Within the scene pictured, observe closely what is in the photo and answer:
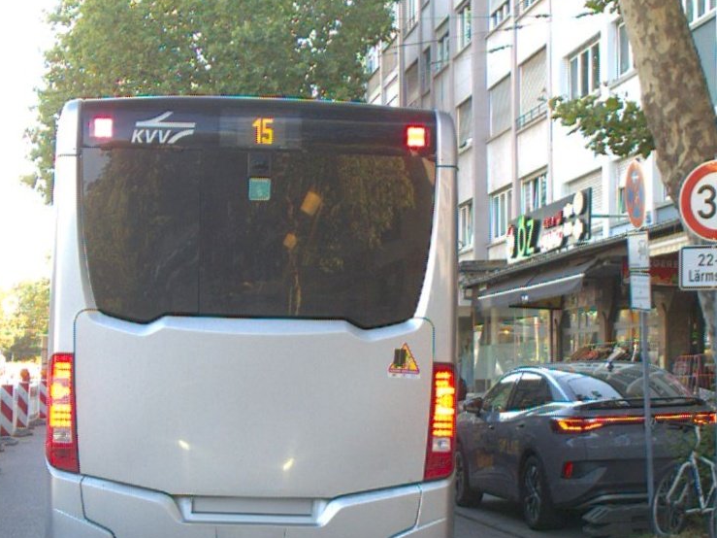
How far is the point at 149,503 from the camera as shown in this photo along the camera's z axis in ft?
29.6

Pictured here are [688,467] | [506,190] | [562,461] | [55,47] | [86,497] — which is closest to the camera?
[86,497]

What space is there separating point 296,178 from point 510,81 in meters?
33.1

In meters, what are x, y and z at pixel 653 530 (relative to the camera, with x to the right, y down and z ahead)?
(2.64, 2.24, 14.13)

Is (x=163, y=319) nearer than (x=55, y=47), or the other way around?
(x=163, y=319)

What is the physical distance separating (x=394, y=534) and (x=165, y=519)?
4.42 feet

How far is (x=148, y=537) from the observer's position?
9.03 meters

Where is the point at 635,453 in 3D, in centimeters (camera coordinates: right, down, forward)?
(218, 138, 1241)

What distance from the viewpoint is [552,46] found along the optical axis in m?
38.1

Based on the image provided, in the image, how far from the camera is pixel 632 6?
13.1 metres

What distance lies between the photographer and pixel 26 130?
49276 mm

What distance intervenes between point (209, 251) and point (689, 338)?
22108 millimetres

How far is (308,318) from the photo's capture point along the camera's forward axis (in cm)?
924

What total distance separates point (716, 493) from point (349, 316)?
5118 mm

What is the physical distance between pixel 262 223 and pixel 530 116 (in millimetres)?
31889

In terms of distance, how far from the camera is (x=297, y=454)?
9179 millimetres

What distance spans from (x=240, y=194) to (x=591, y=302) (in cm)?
2628

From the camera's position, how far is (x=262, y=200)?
363 inches

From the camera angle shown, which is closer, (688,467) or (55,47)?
(688,467)

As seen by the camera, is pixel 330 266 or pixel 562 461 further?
pixel 562 461

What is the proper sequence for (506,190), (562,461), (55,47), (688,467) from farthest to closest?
(55,47)
(506,190)
(562,461)
(688,467)

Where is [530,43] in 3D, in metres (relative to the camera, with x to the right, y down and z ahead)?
(4.34, -5.44, 40.59)

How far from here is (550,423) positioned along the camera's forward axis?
15.4 m
